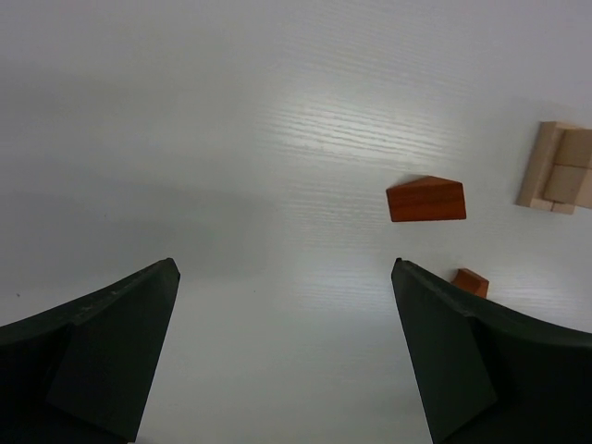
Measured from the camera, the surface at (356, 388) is 13.4 inches away.
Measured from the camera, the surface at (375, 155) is 11.3 inches away.
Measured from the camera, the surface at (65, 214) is 9.9 inches away.
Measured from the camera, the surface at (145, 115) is 9.7 inches away.
